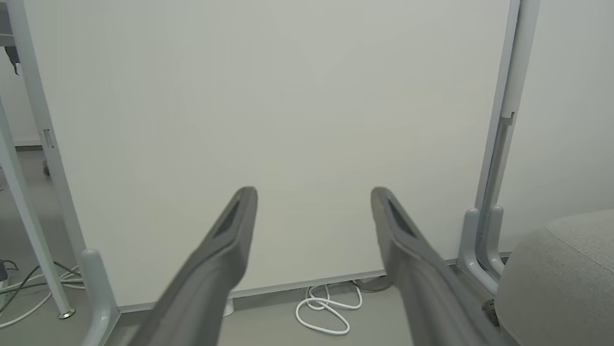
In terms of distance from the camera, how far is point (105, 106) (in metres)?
0.595

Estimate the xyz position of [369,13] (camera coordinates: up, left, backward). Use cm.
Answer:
(32.8, -13.0, -60.7)

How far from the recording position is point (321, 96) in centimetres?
64.9

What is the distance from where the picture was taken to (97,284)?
2.309 feet

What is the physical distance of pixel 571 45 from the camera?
69.0 centimetres

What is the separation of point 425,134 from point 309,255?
42.2 centimetres

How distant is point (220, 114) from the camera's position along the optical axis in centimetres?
63.1

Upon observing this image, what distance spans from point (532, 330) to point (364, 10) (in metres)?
0.691

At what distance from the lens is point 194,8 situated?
56.1 centimetres

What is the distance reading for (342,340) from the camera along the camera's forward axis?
71.7 cm

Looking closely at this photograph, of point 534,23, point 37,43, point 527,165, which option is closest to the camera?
point 37,43

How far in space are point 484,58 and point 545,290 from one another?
51.0 cm

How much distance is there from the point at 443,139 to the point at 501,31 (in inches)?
10.86

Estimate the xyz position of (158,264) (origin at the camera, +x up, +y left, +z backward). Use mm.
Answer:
(-217, 352, -725)

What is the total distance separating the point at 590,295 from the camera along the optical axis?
1.351 ft

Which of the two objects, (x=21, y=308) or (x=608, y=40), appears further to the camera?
(x=21, y=308)

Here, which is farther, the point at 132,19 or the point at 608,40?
the point at 608,40

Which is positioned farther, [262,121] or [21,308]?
[21,308]

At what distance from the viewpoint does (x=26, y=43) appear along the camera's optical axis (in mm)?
541

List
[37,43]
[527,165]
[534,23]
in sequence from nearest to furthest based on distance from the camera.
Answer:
[37,43] → [534,23] → [527,165]

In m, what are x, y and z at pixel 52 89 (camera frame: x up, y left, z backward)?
(0.156, 0.476, -0.571)

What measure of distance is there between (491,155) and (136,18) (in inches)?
33.84

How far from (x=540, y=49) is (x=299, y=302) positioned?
89.9 centimetres
